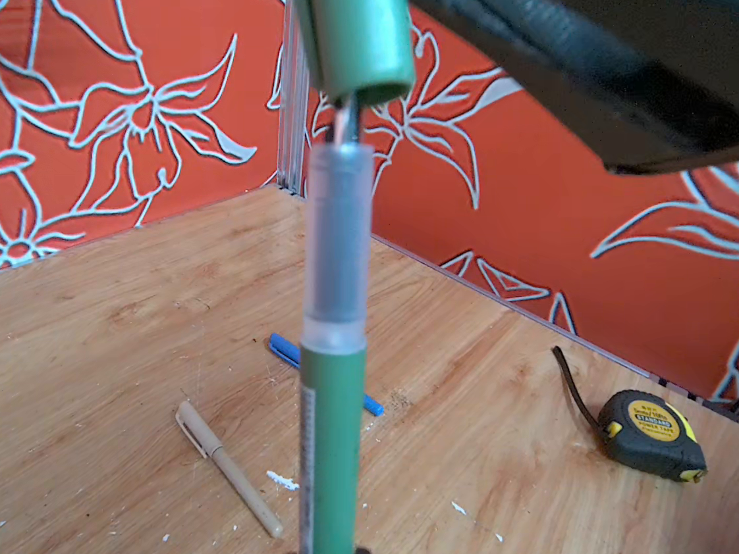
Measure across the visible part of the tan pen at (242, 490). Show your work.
Real size ≈ 13.4 cm
Opposite edges: (178, 407), (279, 538)
Apparent size = sqrt((279 - 178)^2 + (538 - 407)^2) = 165 px
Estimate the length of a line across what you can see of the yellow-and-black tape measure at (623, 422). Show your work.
Real size ≈ 6.8 cm
Opposite edges: (607, 456), (639, 391)
Apparent size = sqrt((639 - 607)^2 + (456 - 391)^2) = 72 px
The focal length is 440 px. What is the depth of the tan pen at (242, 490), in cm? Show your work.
Distance = focal length * real size / apparent size = 440 * 13.4 / 165 = 35.7 cm
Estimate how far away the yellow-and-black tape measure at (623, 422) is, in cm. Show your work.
Distance = focal length * real size / apparent size = 440 * 6.8 / 72 = 41.6 cm
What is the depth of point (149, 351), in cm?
44.4
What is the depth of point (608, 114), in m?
0.08
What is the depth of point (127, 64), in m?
0.56
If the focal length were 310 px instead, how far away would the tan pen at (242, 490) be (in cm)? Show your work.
Distance = focal length * real size / apparent size = 310 * 13.4 / 165 = 25.2 cm
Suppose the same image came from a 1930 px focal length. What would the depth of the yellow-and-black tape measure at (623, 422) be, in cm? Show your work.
Distance = focal length * real size / apparent size = 1930 * 6.8 / 72 = 182.3 cm
